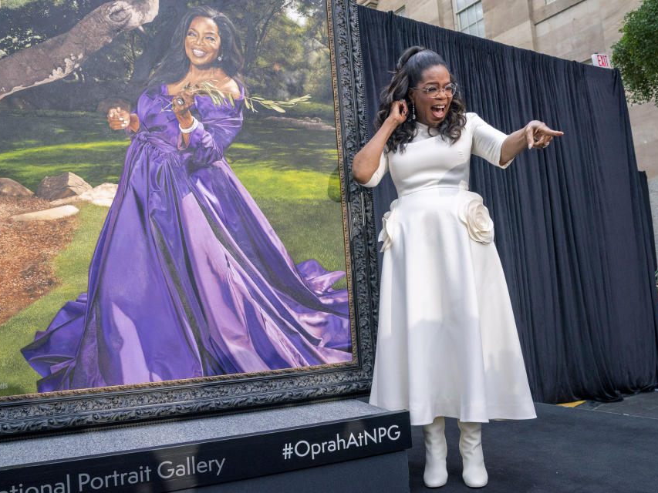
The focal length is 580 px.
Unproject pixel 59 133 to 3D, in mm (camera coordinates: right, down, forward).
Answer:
(-1151, -483, 2485)

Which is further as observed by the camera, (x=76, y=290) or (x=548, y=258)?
(x=548, y=258)

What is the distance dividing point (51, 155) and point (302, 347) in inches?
54.9

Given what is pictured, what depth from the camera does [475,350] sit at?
2224mm

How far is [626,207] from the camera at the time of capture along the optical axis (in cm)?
556

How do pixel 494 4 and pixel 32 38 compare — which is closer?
pixel 32 38

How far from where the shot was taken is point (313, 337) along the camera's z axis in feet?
9.15

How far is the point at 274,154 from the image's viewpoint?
284 centimetres

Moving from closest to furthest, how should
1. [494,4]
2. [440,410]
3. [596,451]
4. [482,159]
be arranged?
[440,410]
[596,451]
[482,159]
[494,4]

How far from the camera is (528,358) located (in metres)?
4.49

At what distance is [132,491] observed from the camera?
1.79m

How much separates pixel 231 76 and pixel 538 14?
11411 millimetres

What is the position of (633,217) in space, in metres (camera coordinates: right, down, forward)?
(2.98, -0.28, 5.63)

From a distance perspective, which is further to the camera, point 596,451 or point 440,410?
point 596,451

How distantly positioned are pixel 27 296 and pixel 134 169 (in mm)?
689

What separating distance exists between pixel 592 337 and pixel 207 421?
3.81 metres

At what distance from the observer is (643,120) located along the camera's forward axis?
33.2ft

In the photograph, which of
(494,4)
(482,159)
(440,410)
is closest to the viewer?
(440,410)

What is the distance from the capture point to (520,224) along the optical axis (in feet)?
15.5

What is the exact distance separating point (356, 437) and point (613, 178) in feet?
14.9

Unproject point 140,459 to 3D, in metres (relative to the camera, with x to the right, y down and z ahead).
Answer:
(-0.59, 0.67, 1.81)

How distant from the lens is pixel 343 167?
3.00 metres

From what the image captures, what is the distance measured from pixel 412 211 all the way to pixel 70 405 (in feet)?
5.29
